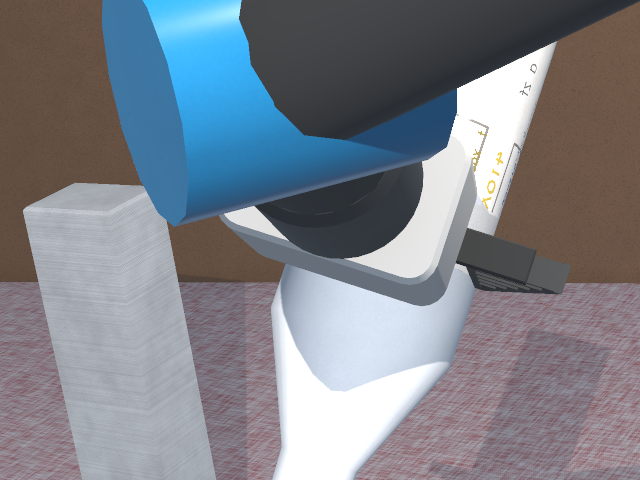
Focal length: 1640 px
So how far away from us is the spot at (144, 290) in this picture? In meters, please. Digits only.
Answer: 2.12
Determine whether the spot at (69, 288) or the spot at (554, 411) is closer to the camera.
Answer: spot at (69, 288)
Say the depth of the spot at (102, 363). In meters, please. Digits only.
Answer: 2.15
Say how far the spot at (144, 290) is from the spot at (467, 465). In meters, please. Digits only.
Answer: 0.90
